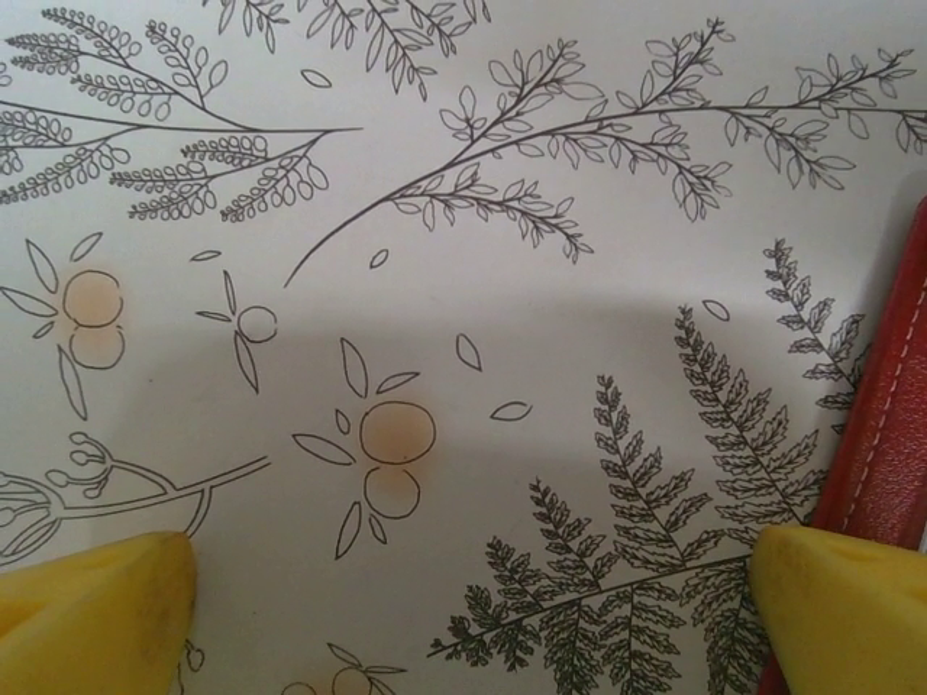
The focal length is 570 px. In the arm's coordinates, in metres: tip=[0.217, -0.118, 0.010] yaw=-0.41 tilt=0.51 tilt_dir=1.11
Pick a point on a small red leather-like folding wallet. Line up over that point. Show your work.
Small red leather-like folding wallet: at (874, 500)
Spot straight below the gripper: (479, 552)
Error right in the picture ~ 0.064 m
Error up in the picture ~ 0.008 m
Picture right, in the arm's axes = (cos(yaw), sin(yaw)) = (cos(-0.41), sin(-0.41)) = (0.917, -0.399)
Picture up, in the arm's axes = (-sin(yaw), cos(yaw)) = (0.399, 0.917)
Move = error right * picture right + error up * picture up = 0.064 * (0.917, -0.399) + 0.008 * (0.399, 0.917) = (0.062, -0.018) m
New position = tip + move = (0.217, -0.118) + (0.062, -0.018) = (0.279, -0.136) m
Length of the move = sqrt(0.062**2 + (-0.018)**2) = 0.065 m
Lined up to begin with (within 0.02 m)? 0.065 >= 0.02, so no
